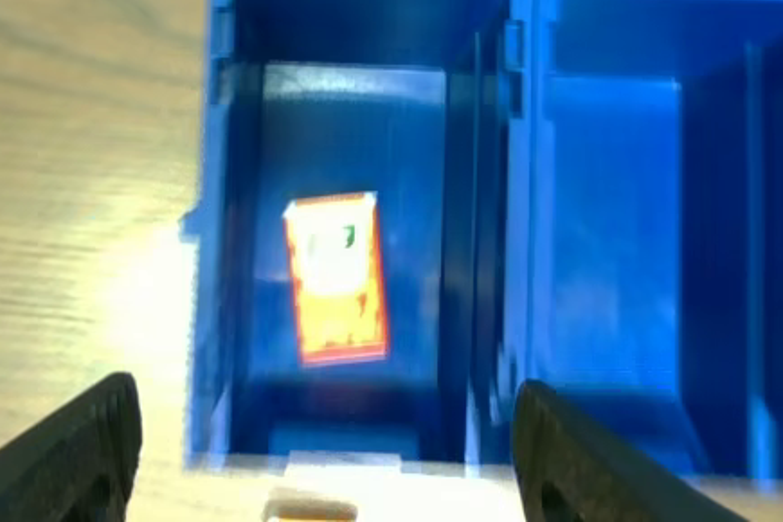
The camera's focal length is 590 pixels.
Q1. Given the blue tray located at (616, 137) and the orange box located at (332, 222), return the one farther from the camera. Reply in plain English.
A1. Seen from the camera, of the blue tray located at (616, 137) and the orange box located at (332, 222) the further one is the blue tray.

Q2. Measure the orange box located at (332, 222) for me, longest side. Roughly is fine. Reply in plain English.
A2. A ruler laid along the orange box located at (332, 222) would read about 59 mm.

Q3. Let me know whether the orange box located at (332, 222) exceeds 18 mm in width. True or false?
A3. True

